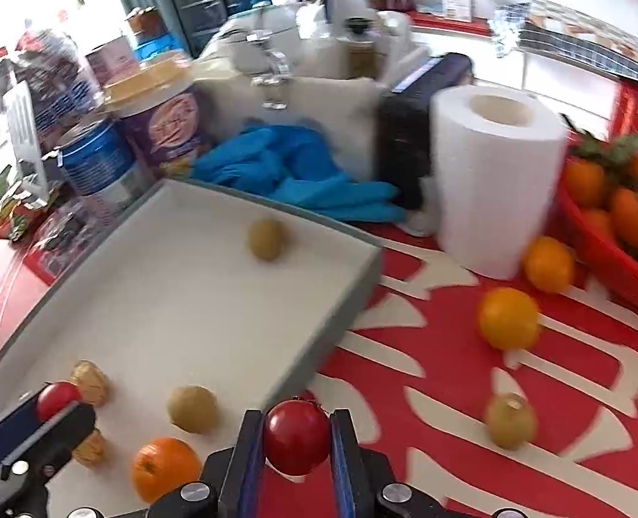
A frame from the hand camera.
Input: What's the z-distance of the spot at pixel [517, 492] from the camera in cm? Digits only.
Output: 13.5
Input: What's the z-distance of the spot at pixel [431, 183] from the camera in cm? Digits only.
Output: 21.9
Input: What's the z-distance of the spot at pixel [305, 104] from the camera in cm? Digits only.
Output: 25.2
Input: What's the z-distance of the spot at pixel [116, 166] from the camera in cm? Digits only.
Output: 26.8
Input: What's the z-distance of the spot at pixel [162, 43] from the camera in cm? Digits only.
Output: 175.4
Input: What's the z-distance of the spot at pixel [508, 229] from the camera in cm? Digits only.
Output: 19.9
